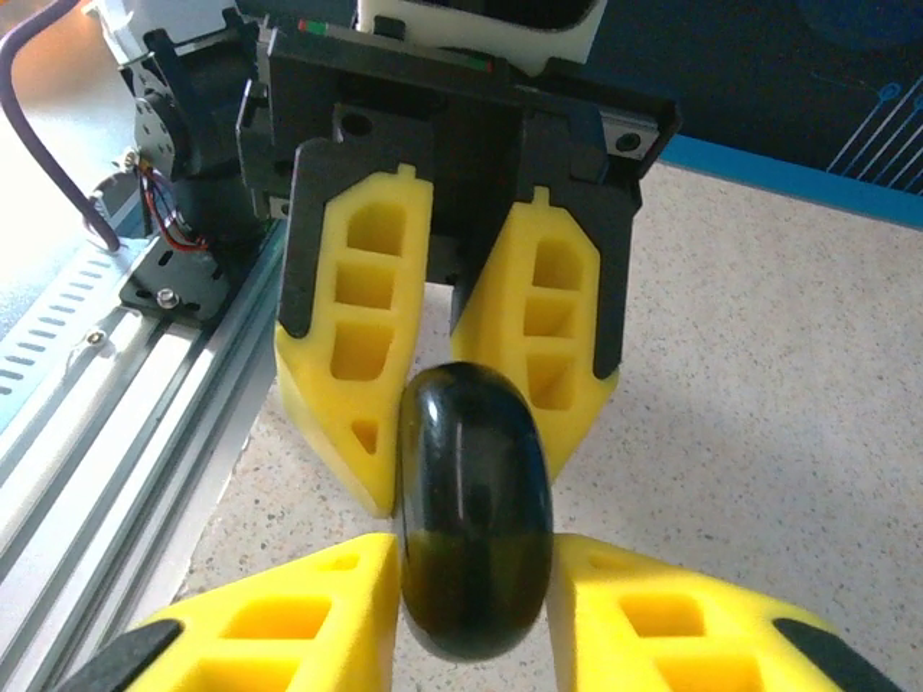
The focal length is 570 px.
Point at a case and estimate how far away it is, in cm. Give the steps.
Position in the image: (475, 492)
Endpoints: (464, 363), (482, 658)
Apparent size = √((482 - 464)² + (658 - 363)²) = 296 px
Actual size ≈ 4.5 cm
Depth = focal length × actual size / apparent size = 570 × 4.5 / 296 = 8.7 cm
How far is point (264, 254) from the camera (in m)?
0.436
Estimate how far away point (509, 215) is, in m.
0.114
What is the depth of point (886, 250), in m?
0.565
